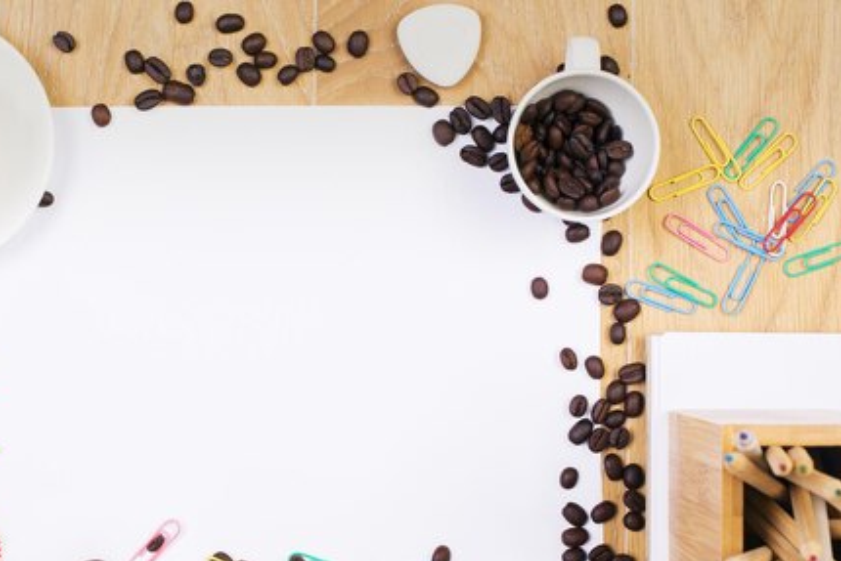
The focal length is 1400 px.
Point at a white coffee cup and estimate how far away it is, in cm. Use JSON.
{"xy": [622, 116], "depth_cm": 59.6}
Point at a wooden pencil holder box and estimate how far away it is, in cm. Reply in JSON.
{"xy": [726, 497], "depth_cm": 54.5}
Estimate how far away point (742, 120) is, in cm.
61.7
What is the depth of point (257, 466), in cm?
62.0
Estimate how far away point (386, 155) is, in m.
0.613
